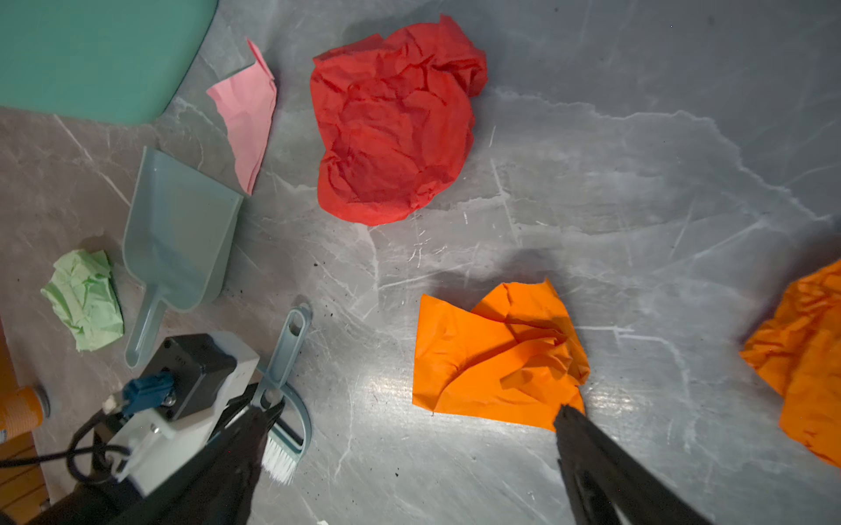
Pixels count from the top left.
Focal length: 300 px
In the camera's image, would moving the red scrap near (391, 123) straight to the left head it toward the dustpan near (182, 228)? yes
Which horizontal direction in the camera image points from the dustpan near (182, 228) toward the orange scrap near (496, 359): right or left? right
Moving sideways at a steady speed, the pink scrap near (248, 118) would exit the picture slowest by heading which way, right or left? right
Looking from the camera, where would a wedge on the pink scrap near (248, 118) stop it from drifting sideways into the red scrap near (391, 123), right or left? right
